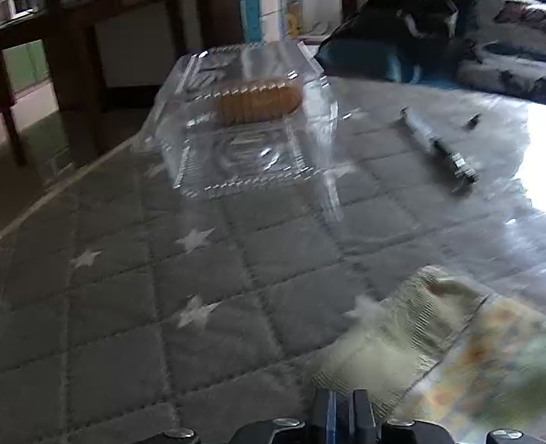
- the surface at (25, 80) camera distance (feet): 11.7
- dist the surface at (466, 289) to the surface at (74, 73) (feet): 9.7
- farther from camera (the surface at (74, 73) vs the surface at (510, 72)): surface at (74, 73)
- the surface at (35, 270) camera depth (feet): 1.0
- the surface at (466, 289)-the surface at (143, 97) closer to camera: surface at (466, 289)
